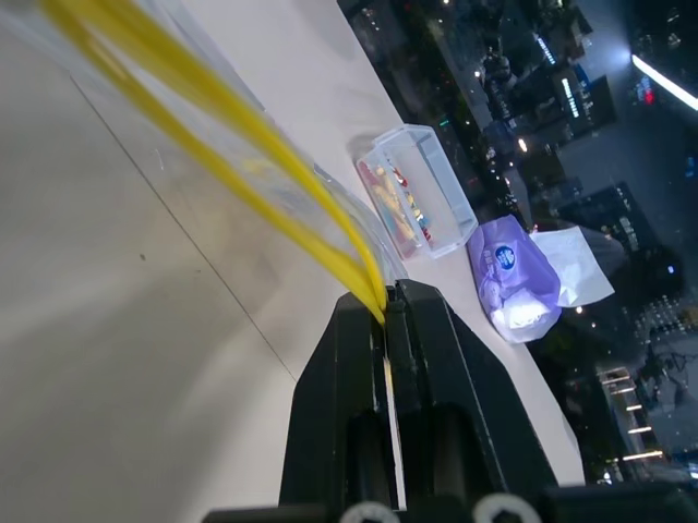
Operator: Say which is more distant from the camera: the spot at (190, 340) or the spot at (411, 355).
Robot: The spot at (190, 340)
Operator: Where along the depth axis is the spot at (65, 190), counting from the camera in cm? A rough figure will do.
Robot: 12 cm
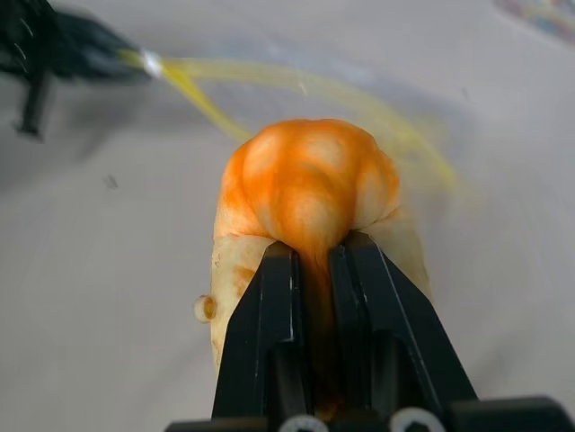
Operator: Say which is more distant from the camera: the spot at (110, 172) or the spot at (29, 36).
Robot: The spot at (110, 172)
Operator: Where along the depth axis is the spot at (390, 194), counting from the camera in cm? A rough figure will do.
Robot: 10 cm
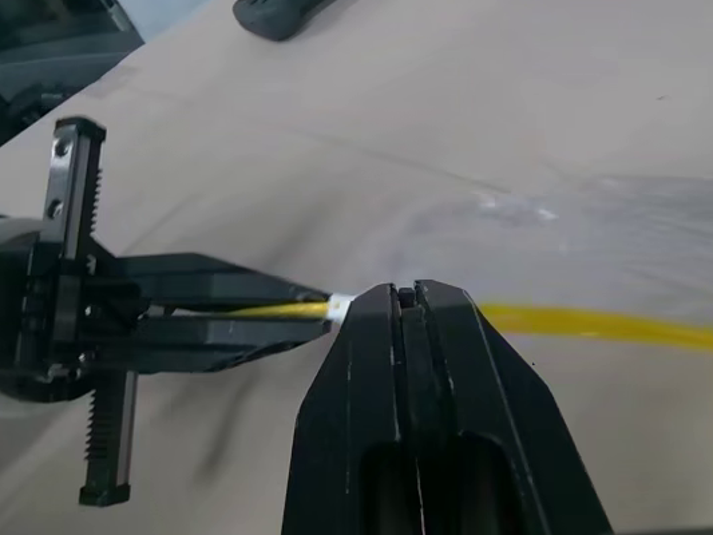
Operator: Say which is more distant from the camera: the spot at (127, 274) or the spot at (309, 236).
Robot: The spot at (309, 236)
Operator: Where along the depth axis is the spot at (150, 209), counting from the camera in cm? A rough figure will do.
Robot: 36 cm
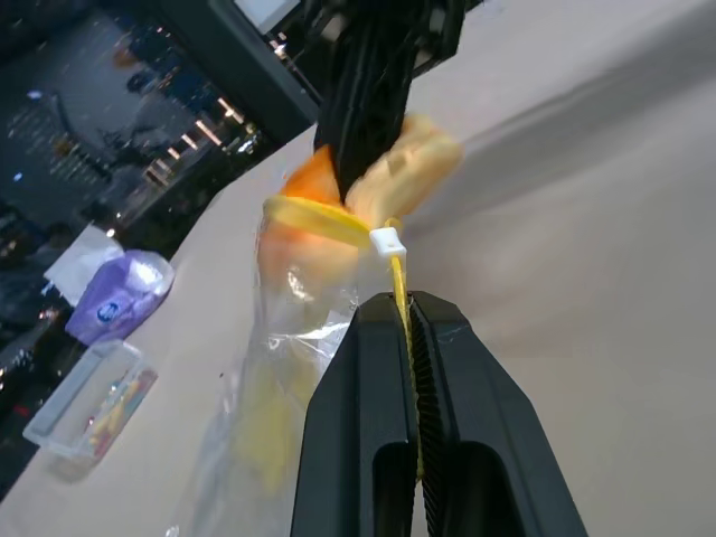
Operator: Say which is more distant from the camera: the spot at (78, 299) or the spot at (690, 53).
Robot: The spot at (78, 299)
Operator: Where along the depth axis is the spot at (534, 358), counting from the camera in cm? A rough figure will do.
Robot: 16 cm
